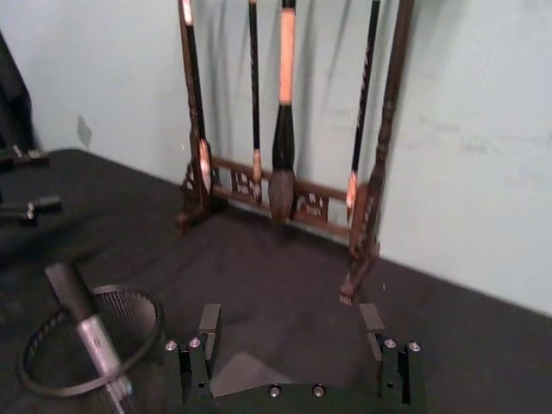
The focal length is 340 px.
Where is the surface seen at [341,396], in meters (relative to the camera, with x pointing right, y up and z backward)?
(0.021, -0.058, -0.103)

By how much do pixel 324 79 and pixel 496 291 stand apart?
0.303 m

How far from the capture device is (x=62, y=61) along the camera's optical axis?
2.266 ft

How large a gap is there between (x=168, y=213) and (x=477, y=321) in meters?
0.435

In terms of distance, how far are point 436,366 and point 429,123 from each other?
0.757 feet

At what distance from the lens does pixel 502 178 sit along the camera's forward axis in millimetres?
324

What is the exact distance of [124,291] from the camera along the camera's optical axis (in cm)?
25.8

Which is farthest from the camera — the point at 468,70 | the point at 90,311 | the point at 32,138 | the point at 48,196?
the point at 32,138

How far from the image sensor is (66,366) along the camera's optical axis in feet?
0.757

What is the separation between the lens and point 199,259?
44.0 cm

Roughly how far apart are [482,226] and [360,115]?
0.178 meters

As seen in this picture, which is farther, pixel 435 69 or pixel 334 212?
pixel 334 212

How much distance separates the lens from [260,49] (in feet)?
1.364

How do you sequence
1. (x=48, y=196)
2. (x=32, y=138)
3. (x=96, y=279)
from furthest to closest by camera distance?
(x=32, y=138), (x=48, y=196), (x=96, y=279)

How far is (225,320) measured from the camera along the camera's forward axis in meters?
0.354

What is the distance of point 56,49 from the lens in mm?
684

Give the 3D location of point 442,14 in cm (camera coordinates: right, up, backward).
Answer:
(14.8, 17.0, -29.6)

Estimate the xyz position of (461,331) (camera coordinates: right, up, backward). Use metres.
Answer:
(0.187, -0.124, -0.334)

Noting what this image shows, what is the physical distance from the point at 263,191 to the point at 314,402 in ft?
1.229

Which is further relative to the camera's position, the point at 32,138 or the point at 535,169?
the point at 32,138

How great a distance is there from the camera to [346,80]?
0.372 metres

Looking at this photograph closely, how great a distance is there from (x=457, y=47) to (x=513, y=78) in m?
0.054

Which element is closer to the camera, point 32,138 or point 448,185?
point 448,185
